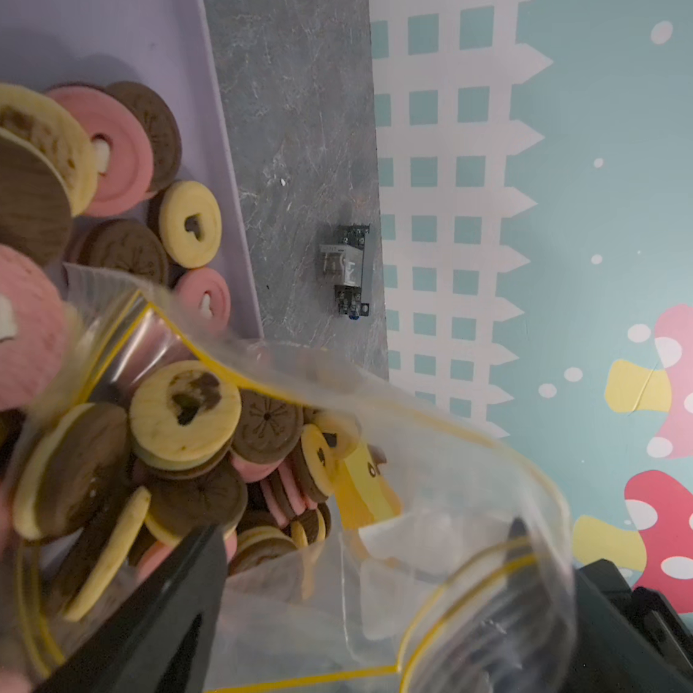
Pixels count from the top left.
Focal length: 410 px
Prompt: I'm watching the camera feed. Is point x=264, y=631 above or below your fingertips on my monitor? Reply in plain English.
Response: Point x=264, y=631 appears below the fingertips in the image.

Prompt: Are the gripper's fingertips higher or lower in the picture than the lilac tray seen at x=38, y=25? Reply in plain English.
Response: In the picture, the gripper's fingertips appear lower than the lilac tray seen at x=38, y=25.

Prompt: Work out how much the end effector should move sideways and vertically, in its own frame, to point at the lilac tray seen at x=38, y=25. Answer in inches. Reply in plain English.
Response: To line the gripper up with the lilac tray seen at x=38, y=25 in its own frame, it should move 3.3 in left and 4.1 in up.

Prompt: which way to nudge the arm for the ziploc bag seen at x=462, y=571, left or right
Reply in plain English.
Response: With respect to the fingers, the ziploc bag seen at x=462, y=571 is located on the right.

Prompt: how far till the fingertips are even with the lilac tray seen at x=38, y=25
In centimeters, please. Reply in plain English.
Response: To be level with the lilac tray seen at x=38, y=25, the gripper must still advance 6.6 cm.

